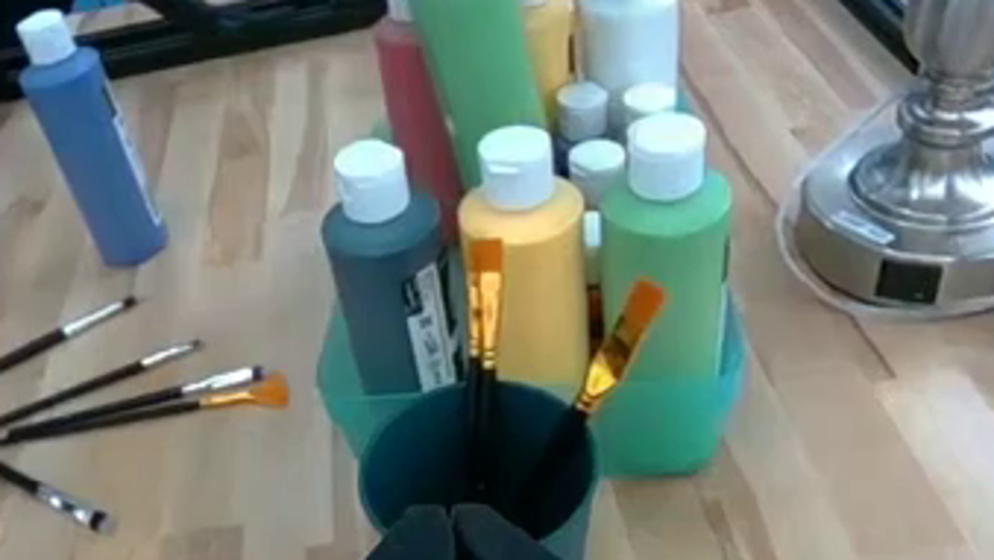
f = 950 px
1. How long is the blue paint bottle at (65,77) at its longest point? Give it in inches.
6.5 inches
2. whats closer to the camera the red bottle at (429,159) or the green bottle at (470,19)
The green bottle
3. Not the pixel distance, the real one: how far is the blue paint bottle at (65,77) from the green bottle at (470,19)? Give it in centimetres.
25.7 centimetres
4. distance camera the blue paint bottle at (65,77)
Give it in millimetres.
556 millimetres
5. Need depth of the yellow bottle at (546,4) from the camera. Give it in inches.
19.2 inches
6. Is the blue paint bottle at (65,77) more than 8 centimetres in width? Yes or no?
No
